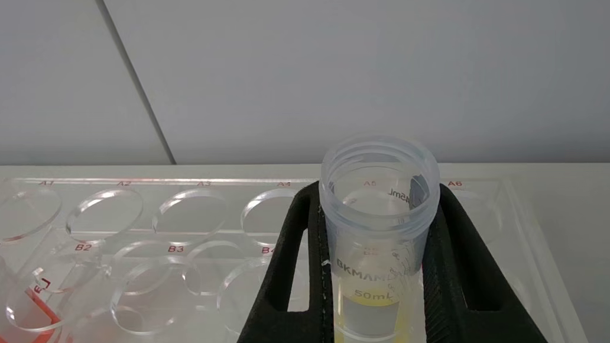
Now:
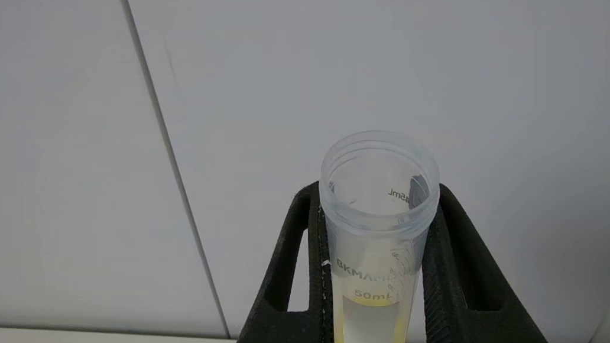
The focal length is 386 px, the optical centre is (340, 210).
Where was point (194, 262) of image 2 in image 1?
[88, 16]
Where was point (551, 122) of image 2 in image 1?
out of view
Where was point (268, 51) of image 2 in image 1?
out of view
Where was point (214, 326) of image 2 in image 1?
[150, 147]
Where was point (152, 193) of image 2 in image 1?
out of view
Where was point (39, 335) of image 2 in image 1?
out of view
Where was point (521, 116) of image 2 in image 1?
out of view
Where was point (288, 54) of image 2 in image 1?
out of view
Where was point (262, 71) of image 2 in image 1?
out of view
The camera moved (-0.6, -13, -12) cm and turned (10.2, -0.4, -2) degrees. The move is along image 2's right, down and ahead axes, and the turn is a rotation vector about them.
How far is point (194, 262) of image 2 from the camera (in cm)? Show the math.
Same point in image 1: (88, 16)
Lens distortion: small
With the camera's turn undone = (88, 16) rotated by (-10.2, 0.4, 2) degrees = (114, 89)
Disparity in y = 89 − 262 = -173 px
Pixels from centre = 89 − 210 = -121 px
Depth = (focal length × move down − pixels from centre × move ahead) / disparity = (386 × (-13) − (-121) × (-12)) / (-173) = (-5018 − 1452) / (-173) = -6470 / (-173) = 37.4 cm
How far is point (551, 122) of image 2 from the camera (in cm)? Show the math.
Same point in image 1: out of view, so can't triangulate
Estimated depth ≈ 27.0 cm
